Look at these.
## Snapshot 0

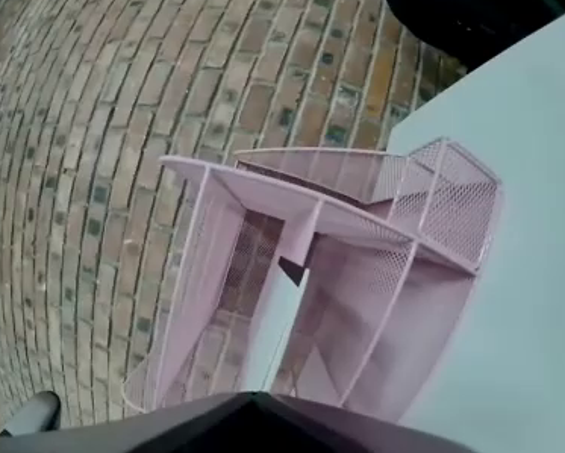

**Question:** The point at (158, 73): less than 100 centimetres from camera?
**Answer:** Yes

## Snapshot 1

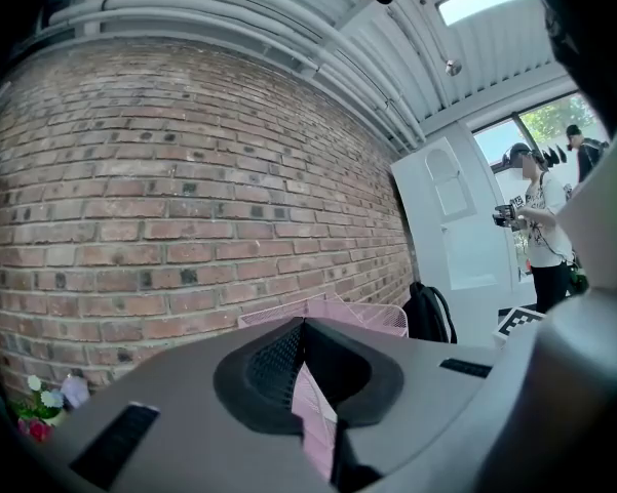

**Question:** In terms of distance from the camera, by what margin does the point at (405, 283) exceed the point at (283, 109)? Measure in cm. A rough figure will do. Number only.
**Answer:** 41

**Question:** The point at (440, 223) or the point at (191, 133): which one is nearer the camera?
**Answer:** point at (191, 133)

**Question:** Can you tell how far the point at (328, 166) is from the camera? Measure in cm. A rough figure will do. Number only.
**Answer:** 73

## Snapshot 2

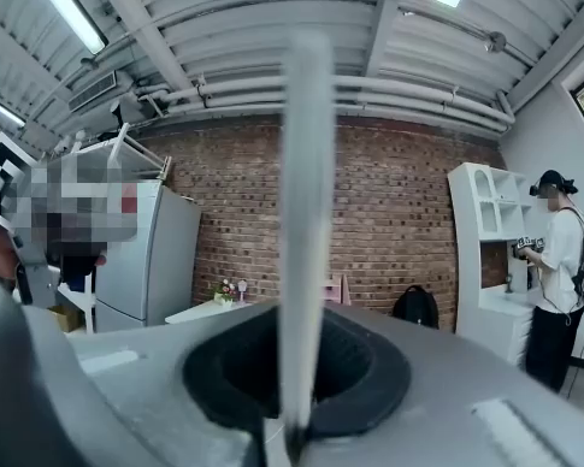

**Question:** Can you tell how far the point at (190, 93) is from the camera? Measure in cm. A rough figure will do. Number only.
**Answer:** 126

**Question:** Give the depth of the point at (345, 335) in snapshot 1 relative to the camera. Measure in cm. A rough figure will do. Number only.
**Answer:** 8

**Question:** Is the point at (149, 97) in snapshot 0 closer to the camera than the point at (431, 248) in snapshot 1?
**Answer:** Yes

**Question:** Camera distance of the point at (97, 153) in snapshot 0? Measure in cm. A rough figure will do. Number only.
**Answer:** 44

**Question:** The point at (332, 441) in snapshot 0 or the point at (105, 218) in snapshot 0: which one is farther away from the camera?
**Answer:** point at (105, 218) in snapshot 0

